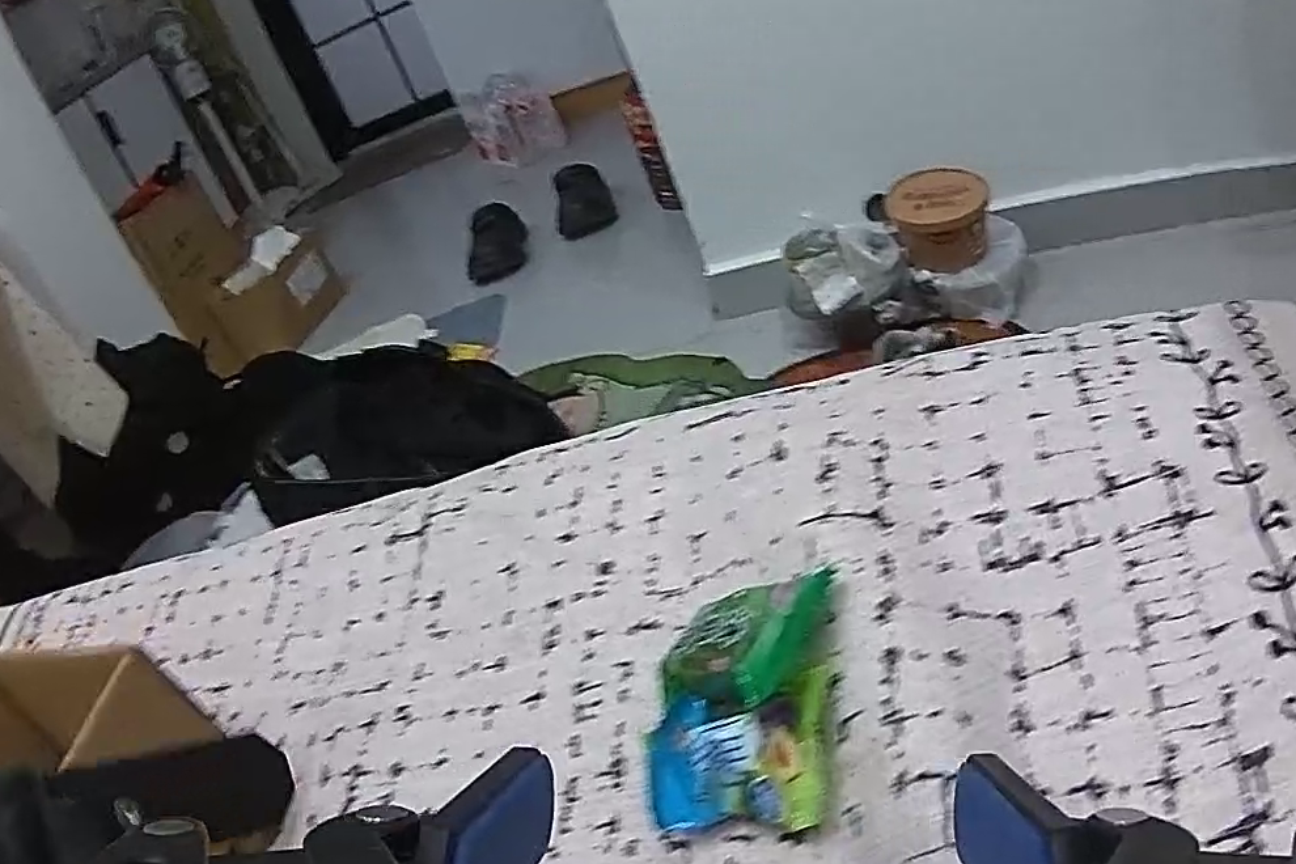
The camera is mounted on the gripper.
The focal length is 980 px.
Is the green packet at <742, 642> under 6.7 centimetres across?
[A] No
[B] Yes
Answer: [B] Yes
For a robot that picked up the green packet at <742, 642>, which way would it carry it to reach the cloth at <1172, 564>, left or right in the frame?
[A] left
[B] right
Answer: [B] right
